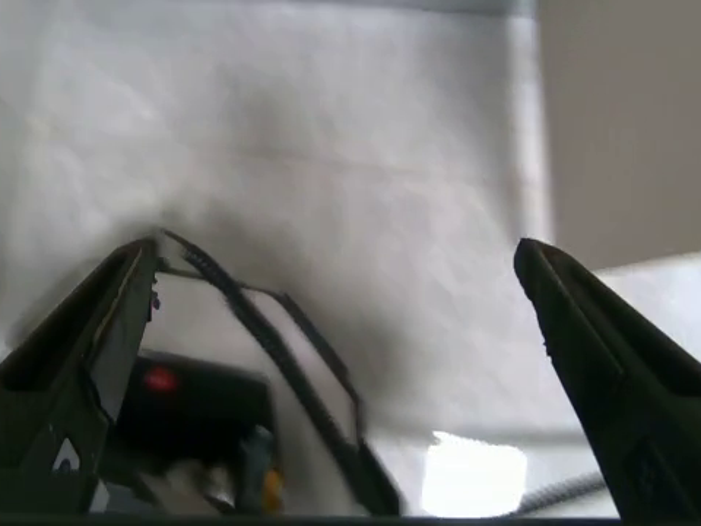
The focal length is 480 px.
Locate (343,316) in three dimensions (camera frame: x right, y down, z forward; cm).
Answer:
(-1.2, 8.8, 79.6)

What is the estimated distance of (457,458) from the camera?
763 mm

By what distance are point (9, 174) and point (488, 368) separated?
0.905 m

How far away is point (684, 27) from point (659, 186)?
0.369 ft

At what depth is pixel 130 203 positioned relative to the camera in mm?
845

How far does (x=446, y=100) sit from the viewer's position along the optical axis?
2.697ft

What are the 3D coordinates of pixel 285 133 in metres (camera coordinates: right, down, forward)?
(-0.114, -0.224, 0.835)

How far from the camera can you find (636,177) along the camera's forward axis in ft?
1.421

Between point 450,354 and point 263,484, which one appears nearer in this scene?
point 263,484

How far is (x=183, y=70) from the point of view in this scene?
33.78 inches

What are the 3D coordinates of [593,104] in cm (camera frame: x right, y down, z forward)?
(24.2, -15.9, 51.0)

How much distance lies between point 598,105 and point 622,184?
9.4cm

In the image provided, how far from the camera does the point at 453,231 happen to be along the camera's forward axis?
31.48 inches

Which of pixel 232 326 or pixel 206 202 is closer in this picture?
pixel 232 326

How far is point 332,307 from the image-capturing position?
0.799m

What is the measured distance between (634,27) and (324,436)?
1.526ft

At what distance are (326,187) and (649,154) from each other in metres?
0.497

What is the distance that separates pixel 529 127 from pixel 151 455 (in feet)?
2.396

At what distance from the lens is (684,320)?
76.3cm

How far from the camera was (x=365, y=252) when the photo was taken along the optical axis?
2.640 feet

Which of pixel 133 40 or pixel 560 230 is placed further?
pixel 133 40
